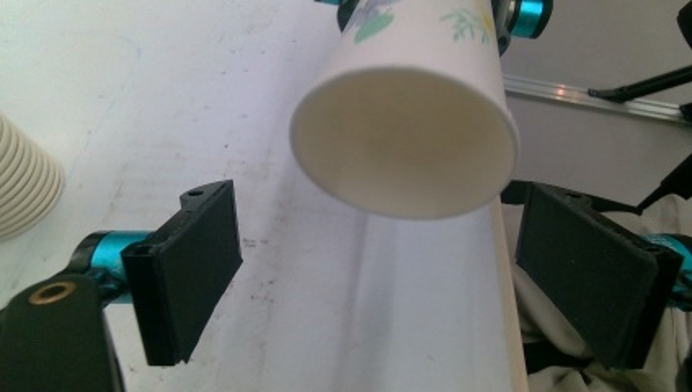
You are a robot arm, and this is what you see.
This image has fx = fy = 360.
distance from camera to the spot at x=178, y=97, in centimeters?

29.4

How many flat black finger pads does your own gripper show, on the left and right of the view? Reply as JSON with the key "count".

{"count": 2}

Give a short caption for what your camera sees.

Floral cup above a white surface, beyond black gripper jaws

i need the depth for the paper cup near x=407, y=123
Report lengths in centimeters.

9.9

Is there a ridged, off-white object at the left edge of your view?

Yes, a ridged off-white object is partly visible at the left edge.

